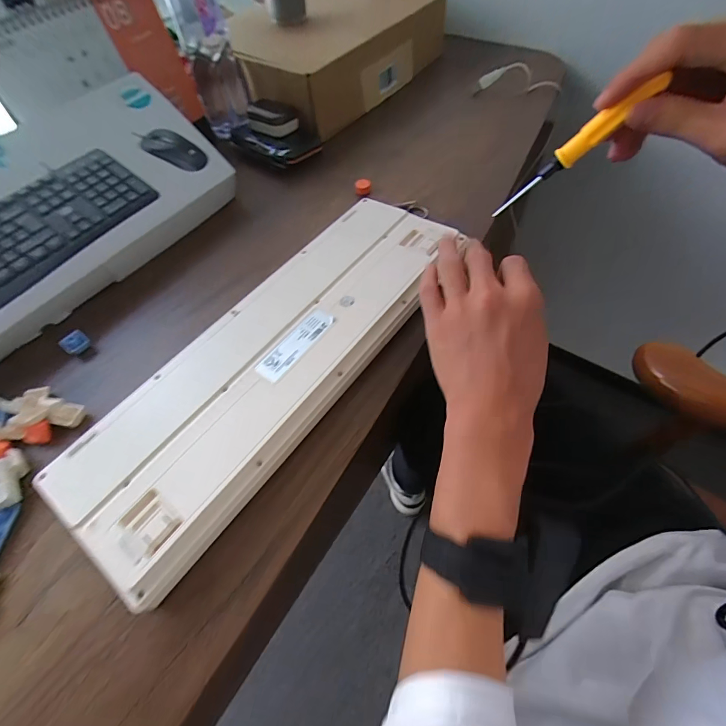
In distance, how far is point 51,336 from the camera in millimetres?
389

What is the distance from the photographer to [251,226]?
1.566ft

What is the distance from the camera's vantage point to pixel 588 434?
0.472m

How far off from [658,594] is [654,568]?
0.031 metres

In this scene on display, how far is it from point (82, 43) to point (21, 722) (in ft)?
1.996

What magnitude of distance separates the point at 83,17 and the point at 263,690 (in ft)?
3.681

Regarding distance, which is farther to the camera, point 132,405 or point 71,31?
point 71,31

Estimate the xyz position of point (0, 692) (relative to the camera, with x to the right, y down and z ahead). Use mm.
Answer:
(-220, 200, 231)

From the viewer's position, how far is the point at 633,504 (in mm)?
408

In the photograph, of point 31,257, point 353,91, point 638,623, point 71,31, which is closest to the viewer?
point 638,623

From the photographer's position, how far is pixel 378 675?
81.4 centimetres

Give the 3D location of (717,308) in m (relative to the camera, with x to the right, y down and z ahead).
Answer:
(0.490, -0.076, 0.525)

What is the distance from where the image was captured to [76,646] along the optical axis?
24.2 centimetres

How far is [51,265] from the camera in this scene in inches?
14.60

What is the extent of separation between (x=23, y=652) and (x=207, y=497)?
143 mm

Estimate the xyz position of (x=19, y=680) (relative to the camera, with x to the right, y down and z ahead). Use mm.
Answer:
(-211, 195, 234)

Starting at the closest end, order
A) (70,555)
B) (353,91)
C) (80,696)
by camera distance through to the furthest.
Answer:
(80,696) → (70,555) → (353,91)

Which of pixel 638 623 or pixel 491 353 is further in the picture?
pixel 638 623

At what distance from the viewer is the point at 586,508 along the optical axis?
0.400 meters

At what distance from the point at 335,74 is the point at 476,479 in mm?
588

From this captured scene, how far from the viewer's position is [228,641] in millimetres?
241

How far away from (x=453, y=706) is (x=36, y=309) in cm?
46.9
